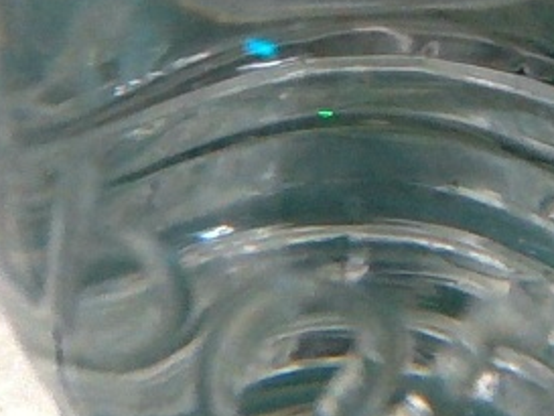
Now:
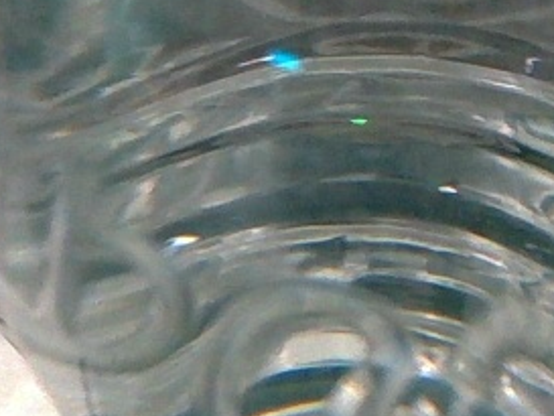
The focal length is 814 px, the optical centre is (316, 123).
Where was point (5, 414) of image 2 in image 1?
[9, 376]
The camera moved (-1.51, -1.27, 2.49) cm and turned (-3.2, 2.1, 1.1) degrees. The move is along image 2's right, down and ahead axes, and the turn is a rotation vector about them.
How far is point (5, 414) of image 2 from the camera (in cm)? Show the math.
Match in image 1: (9, 376)
Lens distortion: small
Corrected for the turn = (9, 376) rotated by (3.2, -2.1, -1.1) degrees = (-16, 336)
Parallax in y = 336 - 414 = -78 px
Pixels from centre = 336 - 123 = 213 px
Depth = (focal length * move down - pixels from centre * move ahead) / parallax = (814 * (-1.27) - 213 * 2.49) / (-78) = (-1033.78 - 530.37) / (-78) = -1564.15 / (-78) = 20.1 cm
